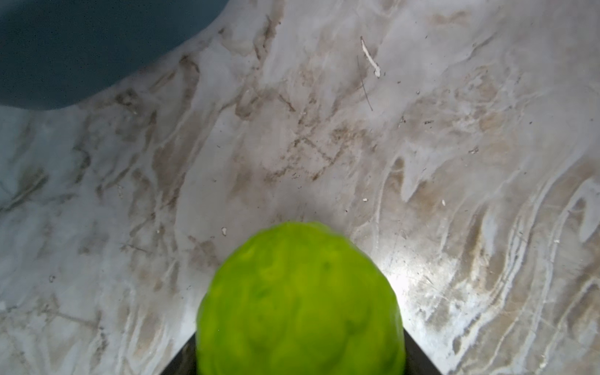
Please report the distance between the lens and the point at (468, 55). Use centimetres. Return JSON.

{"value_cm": 12.1}

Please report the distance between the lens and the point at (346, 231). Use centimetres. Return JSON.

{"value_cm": 12.8}

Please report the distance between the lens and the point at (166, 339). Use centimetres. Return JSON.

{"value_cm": 13.6}

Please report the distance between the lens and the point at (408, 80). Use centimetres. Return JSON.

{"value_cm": 12.3}

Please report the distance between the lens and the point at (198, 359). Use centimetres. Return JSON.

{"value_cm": 7.3}

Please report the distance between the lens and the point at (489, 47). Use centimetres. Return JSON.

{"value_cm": 12.0}

